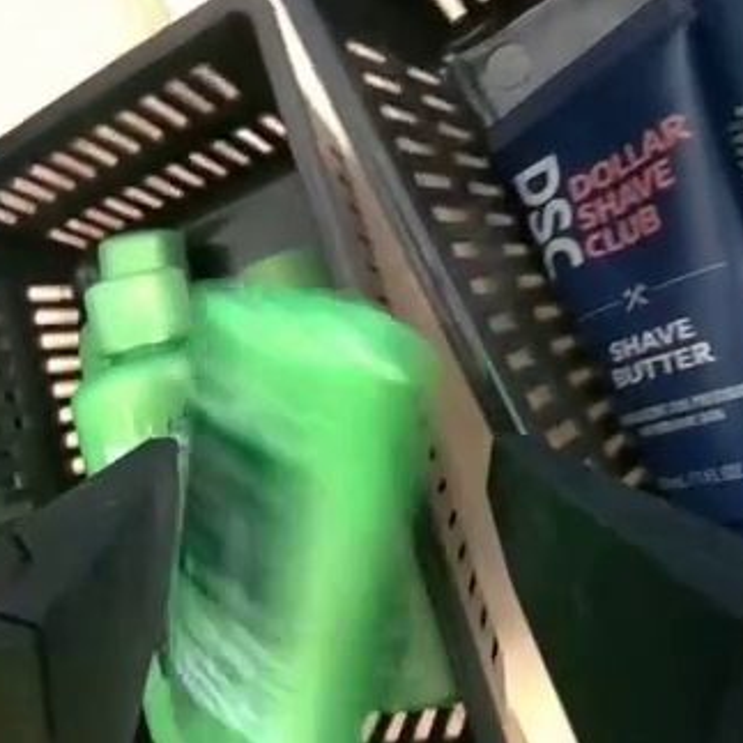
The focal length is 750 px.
How much more forward travel do the fingers need to be level with the dark blue tube at (617, 173)? Roughly is fine. -> Approx. 0.04 metres
which direction should the robot hand go, and how much, to face the dark blue tube at (617, 173) straight on
Roughly is fine. -> Right: 0.05 metres, up: 0.04 metres
